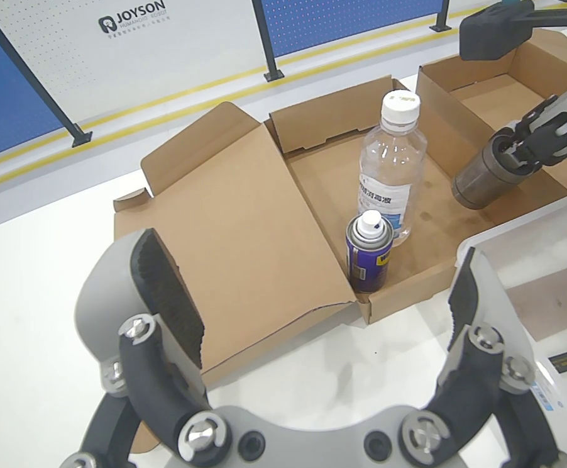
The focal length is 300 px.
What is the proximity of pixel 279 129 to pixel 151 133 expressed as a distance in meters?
1.988

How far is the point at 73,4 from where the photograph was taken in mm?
1709

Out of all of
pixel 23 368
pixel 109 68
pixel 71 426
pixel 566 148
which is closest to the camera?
pixel 566 148

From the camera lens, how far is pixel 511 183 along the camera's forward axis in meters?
0.266

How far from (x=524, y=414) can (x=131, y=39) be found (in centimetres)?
247.5

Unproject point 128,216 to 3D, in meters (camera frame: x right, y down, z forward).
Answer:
(-0.234, -0.026, 0.475)

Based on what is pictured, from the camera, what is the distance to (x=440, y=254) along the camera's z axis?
1.124 feet

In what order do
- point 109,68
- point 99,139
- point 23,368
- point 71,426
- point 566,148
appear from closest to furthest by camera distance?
point 566,148
point 71,426
point 23,368
point 109,68
point 99,139

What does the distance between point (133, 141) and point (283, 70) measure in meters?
1.188

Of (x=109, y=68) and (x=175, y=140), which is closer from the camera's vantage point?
(x=175, y=140)

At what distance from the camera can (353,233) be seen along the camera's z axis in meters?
0.267

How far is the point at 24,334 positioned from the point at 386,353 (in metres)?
0.451

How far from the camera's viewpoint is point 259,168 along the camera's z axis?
40.2 cm

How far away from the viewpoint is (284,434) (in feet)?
0.199

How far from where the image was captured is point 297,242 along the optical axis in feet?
1.057

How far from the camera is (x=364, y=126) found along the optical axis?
478mm

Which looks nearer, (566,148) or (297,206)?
(566,148)

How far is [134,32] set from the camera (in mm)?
1899

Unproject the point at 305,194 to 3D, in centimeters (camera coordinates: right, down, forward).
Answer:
(3.3, -5.7, 43.6)

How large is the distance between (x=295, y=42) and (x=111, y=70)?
4.193 feet

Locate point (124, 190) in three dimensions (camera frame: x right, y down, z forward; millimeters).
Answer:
(-262, -71, 518)

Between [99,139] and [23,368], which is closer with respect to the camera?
[23,368]

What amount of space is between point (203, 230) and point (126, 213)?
16.5 centimetres
